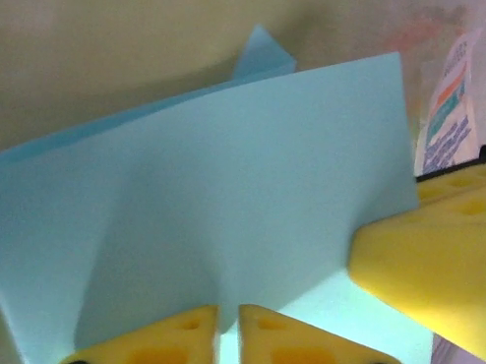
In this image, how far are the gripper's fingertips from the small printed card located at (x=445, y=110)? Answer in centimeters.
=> I estimate 19.7 cm.
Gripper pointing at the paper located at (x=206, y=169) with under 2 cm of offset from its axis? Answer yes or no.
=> No.
